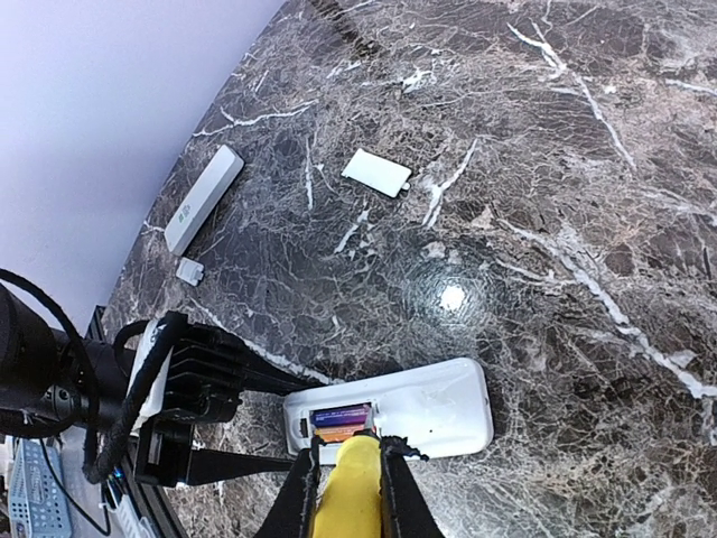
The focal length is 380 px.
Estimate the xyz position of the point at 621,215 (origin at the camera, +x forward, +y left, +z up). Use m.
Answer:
(0.168, -0.146, 0.029)

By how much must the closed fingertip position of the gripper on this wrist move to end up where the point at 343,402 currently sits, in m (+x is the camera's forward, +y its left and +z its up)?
(0.117, 0.003, -0.024)

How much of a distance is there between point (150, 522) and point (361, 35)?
58.2cm

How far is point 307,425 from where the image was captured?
0.221 metres

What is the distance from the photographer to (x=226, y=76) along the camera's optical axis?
56.4 cm

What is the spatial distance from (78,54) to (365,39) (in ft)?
1.427

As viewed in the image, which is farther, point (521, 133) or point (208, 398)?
point (521, 133)

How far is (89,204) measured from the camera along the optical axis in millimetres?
516

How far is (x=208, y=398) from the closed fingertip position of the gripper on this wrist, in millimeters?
61

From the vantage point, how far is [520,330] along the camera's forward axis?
186 mm

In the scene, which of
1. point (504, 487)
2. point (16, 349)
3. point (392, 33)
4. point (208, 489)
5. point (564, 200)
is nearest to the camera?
point (16, 349)

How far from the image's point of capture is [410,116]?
0.929ft

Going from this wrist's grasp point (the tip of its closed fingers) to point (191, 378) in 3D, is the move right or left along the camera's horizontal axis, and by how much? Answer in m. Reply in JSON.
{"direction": "left", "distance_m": 0.057}

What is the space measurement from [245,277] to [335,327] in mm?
119

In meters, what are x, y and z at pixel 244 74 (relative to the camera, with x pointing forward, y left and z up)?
(0.521, 0.157, 0.298)

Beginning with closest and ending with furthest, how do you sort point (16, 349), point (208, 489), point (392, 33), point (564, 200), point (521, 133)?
1. point (16, 349)
2. point (564, 200)
3. point (521, 133)
4. point (208, 489)
5. point (392, 33)

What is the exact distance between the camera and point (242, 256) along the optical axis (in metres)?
0.353

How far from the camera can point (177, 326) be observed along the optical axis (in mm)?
134

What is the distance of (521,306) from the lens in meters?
0.189

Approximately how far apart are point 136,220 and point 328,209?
43.8 centimetres

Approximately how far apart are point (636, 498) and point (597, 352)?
76 millimetres

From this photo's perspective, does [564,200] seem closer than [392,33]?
Yes

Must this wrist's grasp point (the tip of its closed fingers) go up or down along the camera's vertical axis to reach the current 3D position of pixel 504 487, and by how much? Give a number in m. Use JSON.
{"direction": "down", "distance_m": 0.057}

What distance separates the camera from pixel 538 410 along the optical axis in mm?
166

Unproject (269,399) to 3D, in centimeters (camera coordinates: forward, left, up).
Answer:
(27.4, 5.9, -9.8)

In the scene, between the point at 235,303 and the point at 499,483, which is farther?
the point at 235,303

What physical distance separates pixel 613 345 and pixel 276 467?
0.631 ft
